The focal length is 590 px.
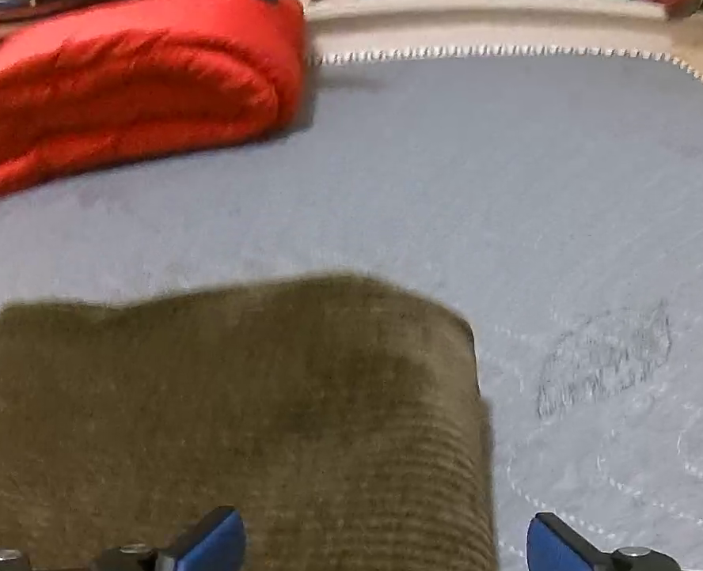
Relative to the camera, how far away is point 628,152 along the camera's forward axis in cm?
68.4

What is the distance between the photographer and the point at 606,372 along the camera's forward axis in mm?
353

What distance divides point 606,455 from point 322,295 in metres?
0.176

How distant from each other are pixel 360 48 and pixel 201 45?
0.576 metres

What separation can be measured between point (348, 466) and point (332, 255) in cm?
30.1

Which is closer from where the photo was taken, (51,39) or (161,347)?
(161,347)

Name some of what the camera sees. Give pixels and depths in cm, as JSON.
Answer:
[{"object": "rolled red blanket", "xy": [123, 81], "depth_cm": 77.2}]

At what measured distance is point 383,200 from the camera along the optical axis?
60.9 cm

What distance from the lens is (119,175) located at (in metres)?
0.838

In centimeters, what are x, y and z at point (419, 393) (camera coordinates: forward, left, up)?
(26.1, -3.0, -4.8)

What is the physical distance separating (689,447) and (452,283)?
223mm

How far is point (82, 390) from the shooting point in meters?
0.296

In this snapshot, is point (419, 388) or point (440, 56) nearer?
point (419, 388)

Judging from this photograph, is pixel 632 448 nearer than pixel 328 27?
Yes

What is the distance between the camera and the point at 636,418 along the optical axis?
0.314 m

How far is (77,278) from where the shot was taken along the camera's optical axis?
565 mm

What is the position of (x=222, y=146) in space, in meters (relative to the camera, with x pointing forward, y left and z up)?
(0.866, 0.191, 0.211)

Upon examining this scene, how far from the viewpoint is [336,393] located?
0.868 feet
